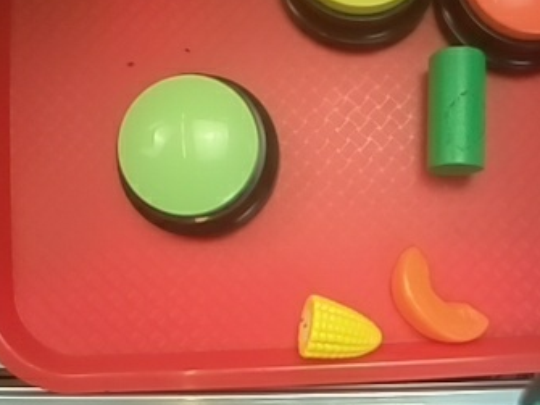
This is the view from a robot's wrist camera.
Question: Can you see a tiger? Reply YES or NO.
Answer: NO

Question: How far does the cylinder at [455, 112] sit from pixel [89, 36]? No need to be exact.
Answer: roughly 216 mm

